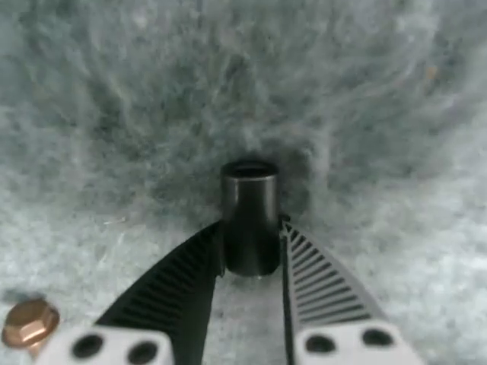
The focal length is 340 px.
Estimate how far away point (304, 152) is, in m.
0.11
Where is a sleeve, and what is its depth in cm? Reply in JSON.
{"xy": [249, 216], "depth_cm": 10.5}
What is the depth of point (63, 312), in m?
0.15
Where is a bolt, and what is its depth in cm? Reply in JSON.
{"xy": [30, 323], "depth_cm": 13.5}
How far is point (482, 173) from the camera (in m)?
0.11
